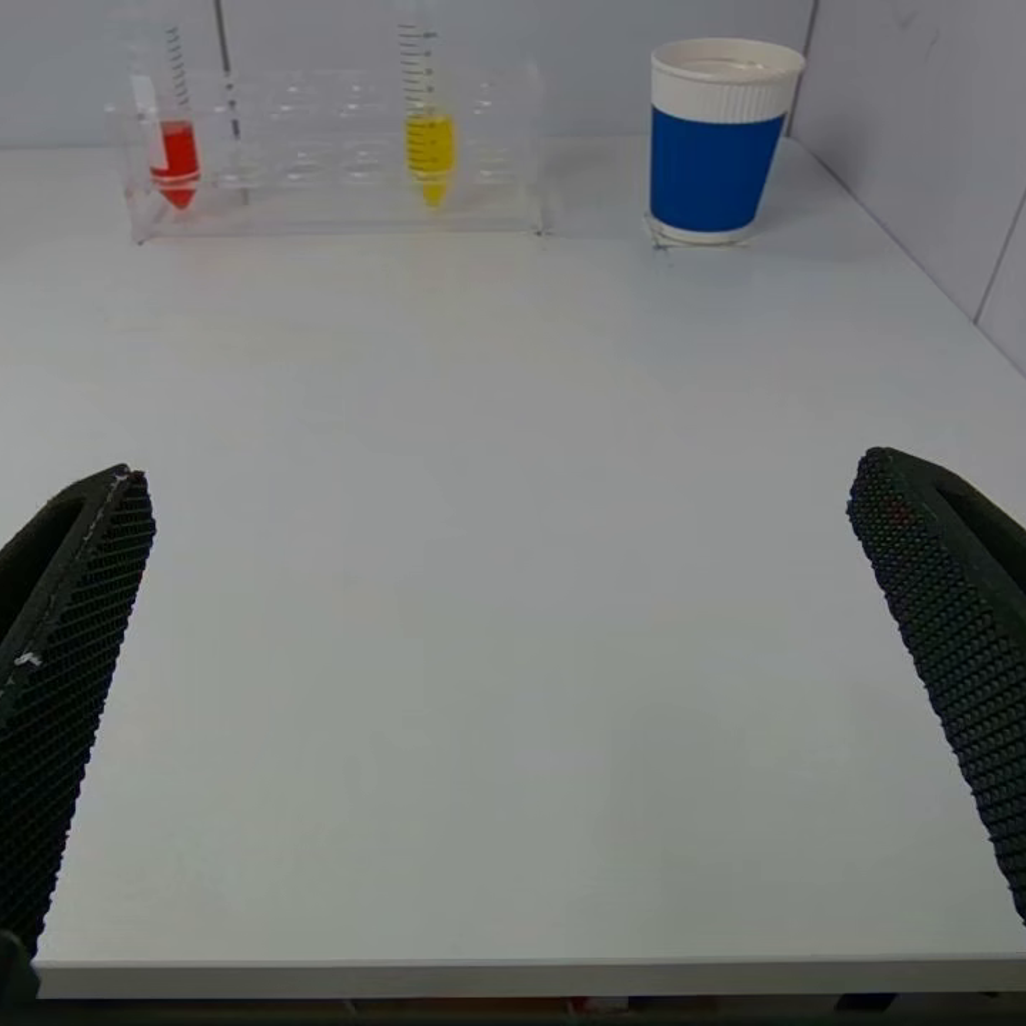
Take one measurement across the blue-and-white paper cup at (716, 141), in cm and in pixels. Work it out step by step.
Actual span ≈ 6.3 cm
Edges: (653, 140), (777, 142)
Span in pixels = √((777 - 653)² + (142 - 140)²) = 124 px
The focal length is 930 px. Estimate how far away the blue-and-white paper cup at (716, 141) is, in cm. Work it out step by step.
Depth = focal length · actual span / span in pixels = 930 · 6.3 / 124 = 47.2 cm
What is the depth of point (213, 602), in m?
0.304
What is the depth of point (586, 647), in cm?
28.6
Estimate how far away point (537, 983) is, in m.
0.213
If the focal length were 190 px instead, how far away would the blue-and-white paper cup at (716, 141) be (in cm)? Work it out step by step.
Depth = focal length · actual span / span in pixels = 190 · 6.3 / 124 = 9.7 cm
